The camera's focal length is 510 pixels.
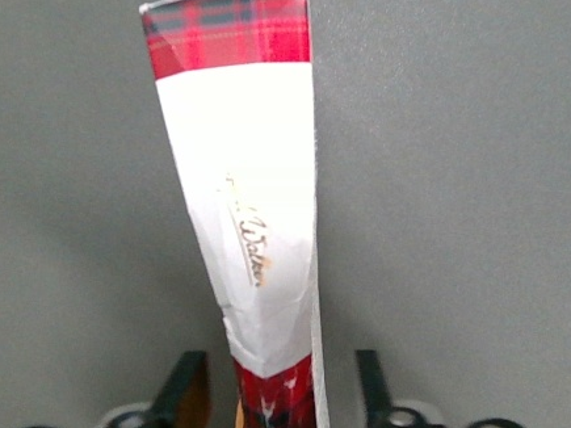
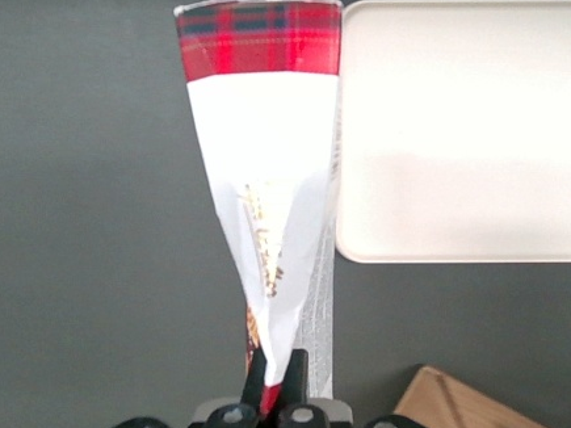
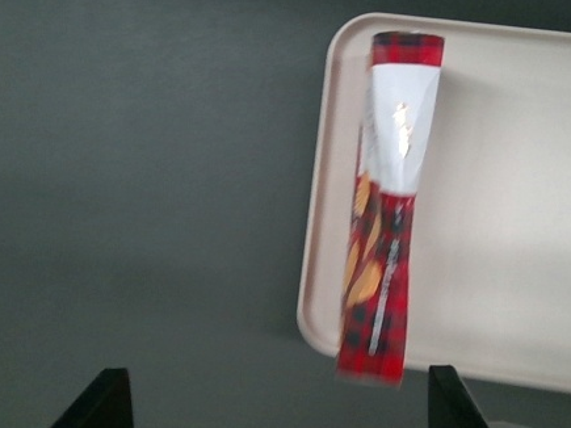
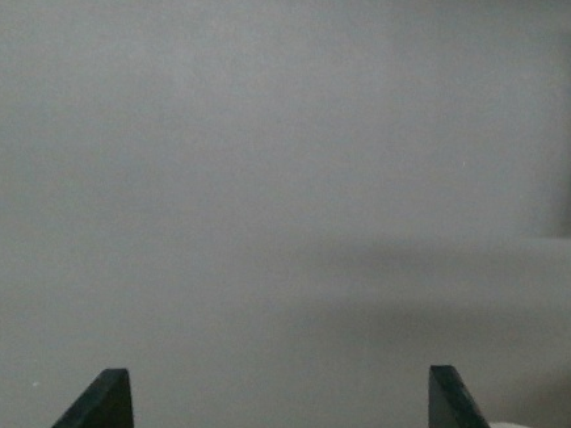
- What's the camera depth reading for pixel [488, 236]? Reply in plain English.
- 22 inches from the camera.
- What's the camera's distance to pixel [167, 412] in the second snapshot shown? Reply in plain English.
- Its depth is about 24 inches.
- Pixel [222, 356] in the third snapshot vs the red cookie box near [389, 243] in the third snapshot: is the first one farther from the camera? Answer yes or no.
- yes
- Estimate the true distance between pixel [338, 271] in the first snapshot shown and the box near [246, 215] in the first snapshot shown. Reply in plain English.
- I'd say 5 inches.
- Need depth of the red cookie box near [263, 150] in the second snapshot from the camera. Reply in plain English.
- About 5 inches from the camera.
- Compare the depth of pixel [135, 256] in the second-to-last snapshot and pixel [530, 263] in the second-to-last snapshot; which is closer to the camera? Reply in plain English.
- That's pixel [530, 263] in the second-to-last snapshot.
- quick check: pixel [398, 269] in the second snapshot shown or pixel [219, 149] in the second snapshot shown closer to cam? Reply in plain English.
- Pixel [219, 149] in the second snapshot shown is in front.
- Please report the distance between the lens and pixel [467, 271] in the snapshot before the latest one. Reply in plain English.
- About 15 inches from the camera.
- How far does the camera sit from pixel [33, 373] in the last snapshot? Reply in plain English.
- I'd estimate 24 inches.
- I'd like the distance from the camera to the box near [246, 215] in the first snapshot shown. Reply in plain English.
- The camera is 5 inches from the box near [246, 215] in the first snapshot shown.
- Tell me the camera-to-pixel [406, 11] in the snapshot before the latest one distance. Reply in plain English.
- 15 inches from the camera.
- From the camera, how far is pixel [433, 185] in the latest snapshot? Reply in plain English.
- Approximately 21 inches.
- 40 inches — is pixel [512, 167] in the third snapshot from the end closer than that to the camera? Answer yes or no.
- yes
